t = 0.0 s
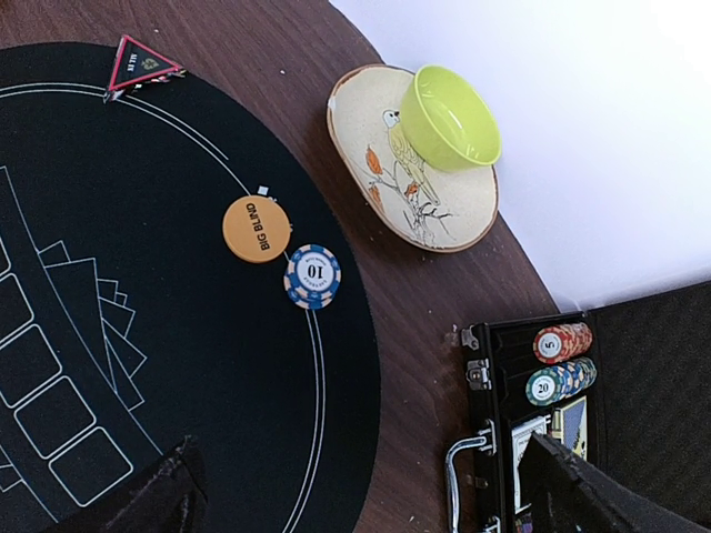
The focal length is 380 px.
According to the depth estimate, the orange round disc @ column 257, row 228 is 0.252 m from the camera.
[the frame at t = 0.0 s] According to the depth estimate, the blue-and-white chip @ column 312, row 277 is 0.263 m from the camera.
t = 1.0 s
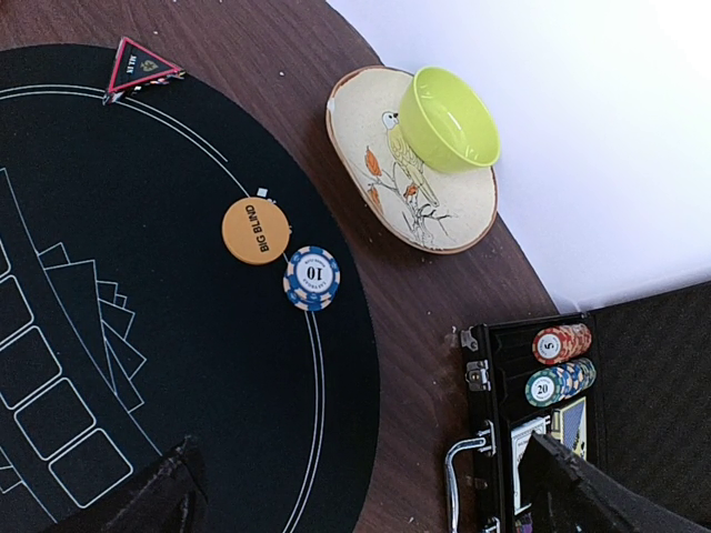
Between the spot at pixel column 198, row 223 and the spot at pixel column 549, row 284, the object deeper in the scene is the spot at pixel column 549, row 284.
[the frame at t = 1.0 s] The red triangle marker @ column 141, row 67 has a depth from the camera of 0.225 m.
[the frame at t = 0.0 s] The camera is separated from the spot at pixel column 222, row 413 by 0.210 m.
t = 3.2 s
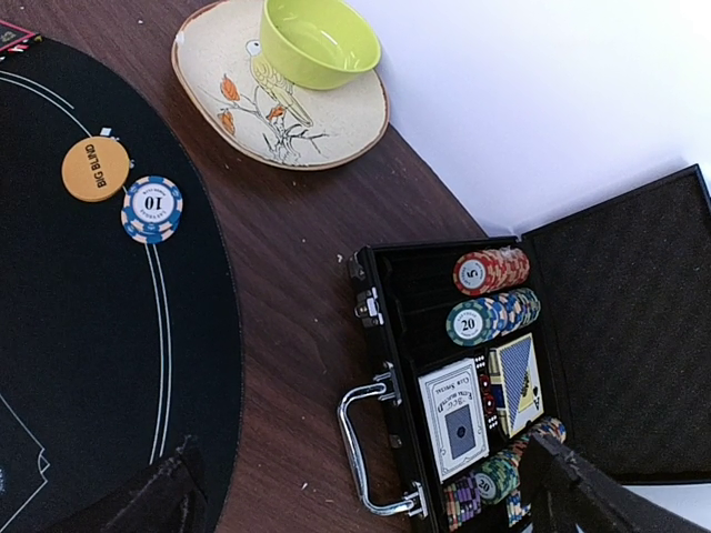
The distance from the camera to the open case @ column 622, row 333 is 0.305 m.
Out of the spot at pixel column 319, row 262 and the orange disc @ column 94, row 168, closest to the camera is the orange disc @ column 94, row 168.
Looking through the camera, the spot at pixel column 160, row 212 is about 0.218 m away.
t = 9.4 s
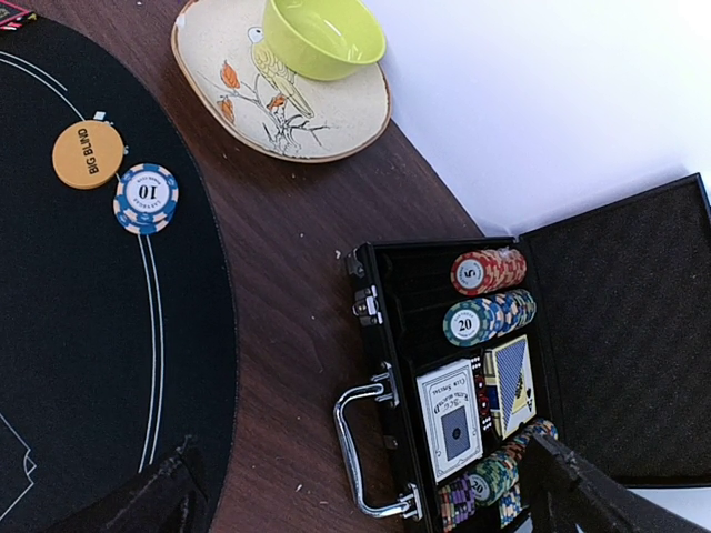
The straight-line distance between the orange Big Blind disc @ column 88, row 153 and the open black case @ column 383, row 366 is 0.243 m.
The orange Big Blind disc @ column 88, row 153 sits 0.187 m from the camera.
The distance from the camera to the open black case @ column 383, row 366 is 0.253 m.
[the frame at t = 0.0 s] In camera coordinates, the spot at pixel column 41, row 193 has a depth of 0.178 m.
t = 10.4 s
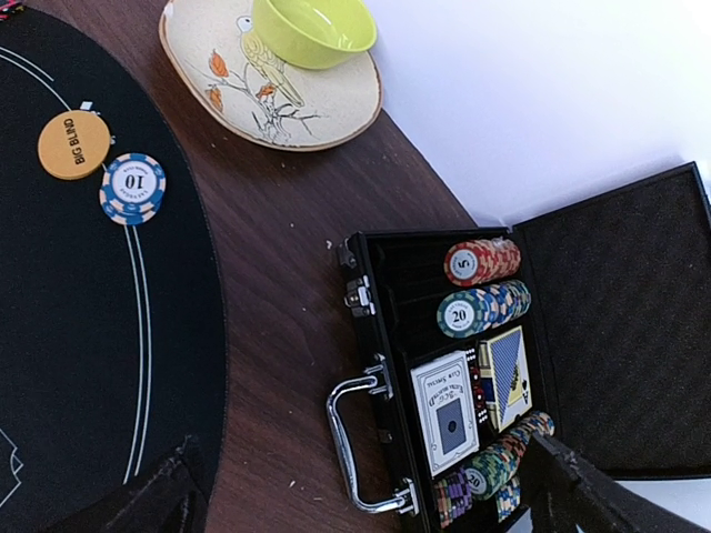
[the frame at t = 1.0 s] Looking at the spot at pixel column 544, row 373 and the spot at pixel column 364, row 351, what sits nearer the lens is the spot at pixel column 364, row 351.
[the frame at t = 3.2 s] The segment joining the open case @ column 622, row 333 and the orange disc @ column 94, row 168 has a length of 0.464 m.
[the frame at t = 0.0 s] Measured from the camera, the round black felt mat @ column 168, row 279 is 0.214 m away.
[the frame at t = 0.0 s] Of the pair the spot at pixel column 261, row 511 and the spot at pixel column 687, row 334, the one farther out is the spot at pixel column 687, row 334.
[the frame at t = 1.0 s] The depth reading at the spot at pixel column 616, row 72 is 0.256 m.
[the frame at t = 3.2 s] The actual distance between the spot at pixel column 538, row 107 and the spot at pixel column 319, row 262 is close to 0.237 m.
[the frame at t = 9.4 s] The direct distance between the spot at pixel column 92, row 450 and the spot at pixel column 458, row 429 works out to 0.260 m.
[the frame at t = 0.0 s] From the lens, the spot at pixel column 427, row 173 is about 0.351 m away.
